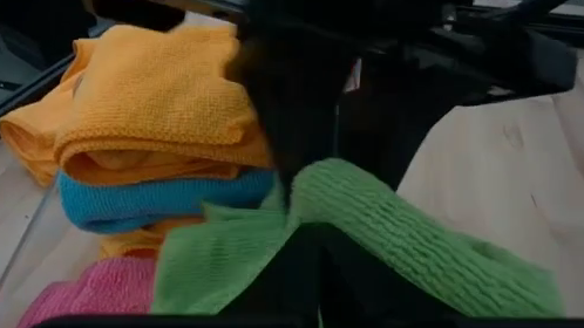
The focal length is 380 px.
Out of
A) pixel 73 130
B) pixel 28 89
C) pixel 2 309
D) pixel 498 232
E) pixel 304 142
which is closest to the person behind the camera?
pixel 304 142

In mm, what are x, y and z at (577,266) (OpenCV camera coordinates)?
(199, 71, 261)

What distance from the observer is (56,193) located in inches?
12.03

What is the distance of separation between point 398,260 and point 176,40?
0.178m

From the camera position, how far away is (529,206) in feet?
0.996

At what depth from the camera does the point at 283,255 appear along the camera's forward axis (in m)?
0.082

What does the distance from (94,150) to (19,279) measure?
14.3 cm

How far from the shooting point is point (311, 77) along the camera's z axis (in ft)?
0.391

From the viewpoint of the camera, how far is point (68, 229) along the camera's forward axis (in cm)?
27.8

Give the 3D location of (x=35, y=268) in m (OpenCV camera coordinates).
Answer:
(-0.175, 0.072, 0.252)

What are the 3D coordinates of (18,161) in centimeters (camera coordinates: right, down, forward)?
(-24.6, -0.3, 33.5)

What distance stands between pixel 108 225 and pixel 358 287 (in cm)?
18.1

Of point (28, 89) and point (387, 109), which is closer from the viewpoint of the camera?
point (387, 109)

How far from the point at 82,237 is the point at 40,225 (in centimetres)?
3.9

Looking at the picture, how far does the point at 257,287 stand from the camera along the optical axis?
6.6cm

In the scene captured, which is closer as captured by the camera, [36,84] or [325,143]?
[325,143]

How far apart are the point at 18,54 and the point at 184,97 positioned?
2744 millimetres

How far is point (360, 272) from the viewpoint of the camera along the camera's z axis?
0.073 metres

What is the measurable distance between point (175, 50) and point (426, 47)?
0.441 ft

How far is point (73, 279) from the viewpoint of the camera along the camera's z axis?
0.801ft

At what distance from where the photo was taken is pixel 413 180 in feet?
1.062

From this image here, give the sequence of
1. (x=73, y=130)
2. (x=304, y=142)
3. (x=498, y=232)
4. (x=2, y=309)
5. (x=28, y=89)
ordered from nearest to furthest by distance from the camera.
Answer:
(x=304, y=142), (x=73, y=130), (x=2, y=309), (x=498, y=232), (x=28, y=89)

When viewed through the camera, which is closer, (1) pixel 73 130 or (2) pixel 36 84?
(1) pixel 73 130
